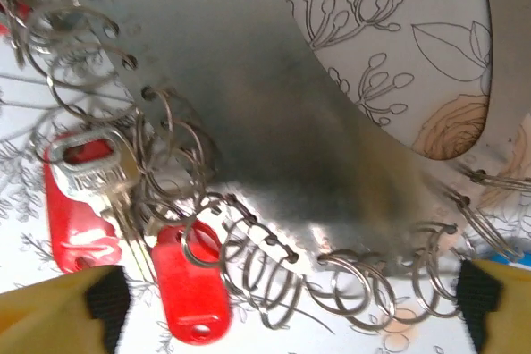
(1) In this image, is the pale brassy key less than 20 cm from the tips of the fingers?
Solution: yes
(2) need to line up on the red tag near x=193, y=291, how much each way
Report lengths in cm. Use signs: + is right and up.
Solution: (-3.3, -2.2)
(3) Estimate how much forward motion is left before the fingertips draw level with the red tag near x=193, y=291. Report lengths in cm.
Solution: 1.6
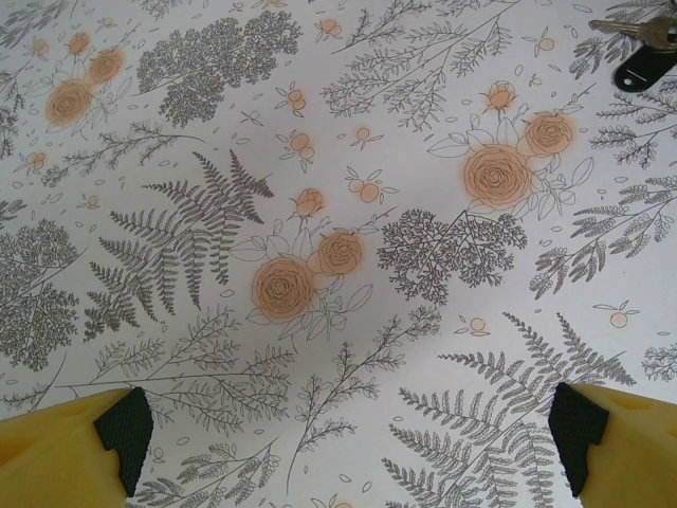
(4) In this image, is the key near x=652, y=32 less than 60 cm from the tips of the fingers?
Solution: yes
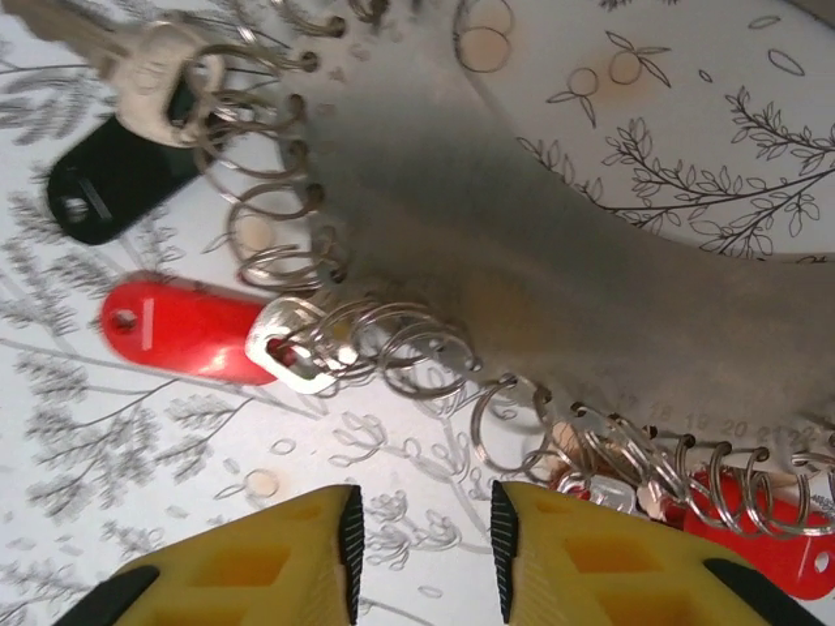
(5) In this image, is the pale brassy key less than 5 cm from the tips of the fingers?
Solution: no
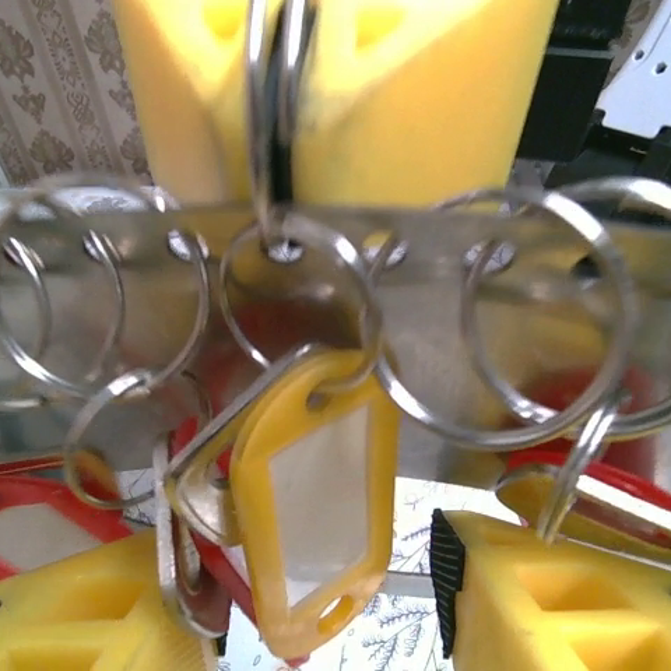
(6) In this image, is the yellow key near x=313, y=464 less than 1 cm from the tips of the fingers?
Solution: no
